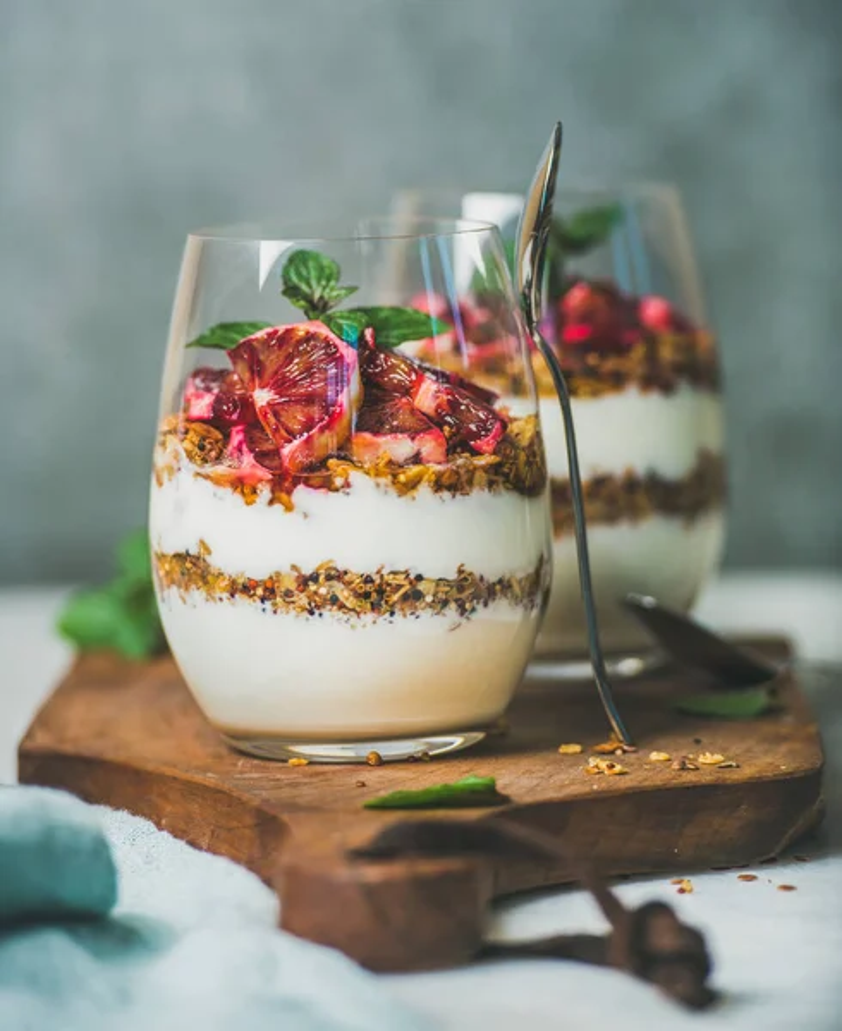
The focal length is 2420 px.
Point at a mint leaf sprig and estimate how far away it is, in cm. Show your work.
Location: (322, 306)
Endpoints: (191, 341), (449, 327)
Apparent size = √((449 - 191)² + (341 - 327)²) = 258 px
True size ≈ 5.4 cm
Depth = focal length · true size / apparent size = 2420 · 5.4 / 258 = 50.7 cm
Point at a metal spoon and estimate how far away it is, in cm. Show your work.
Location: (531, 313)
Endpoints: (557, 122), (624, 741)
Apparent size = √((624 - 557)² + (741 - 122)²) = 623 px
True size ≈ 13.4 cm
Depth = focal length · true size / apparent size = 2420 · 13.4 / 623 = 52.1 cm
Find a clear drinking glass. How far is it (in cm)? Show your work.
Location: (351, 487)
Endpoints: (341, 229), (356, 755)
Apparent size = √((356 - 341)² + (755 - 229)²) = 526 px
True size ≈ 11.0 cm
Depth = focal length · true size / apparent size = 2420 · 11.0 / 526 = 50.6 cm
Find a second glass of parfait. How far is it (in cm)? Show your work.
Location: (619, 406)
Endpoints: (595, 189), (646, 664)
Apparent size = √((646 - 595)² + (664 - 189)²) = 478 px
True size ≈ 12.0 cm
Depth = focal length · true size / apparent size = 2420 · 12.0 / 478 = 60.8 cm
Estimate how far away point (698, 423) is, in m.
0.614
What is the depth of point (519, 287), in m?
0.529
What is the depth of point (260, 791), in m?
0.493
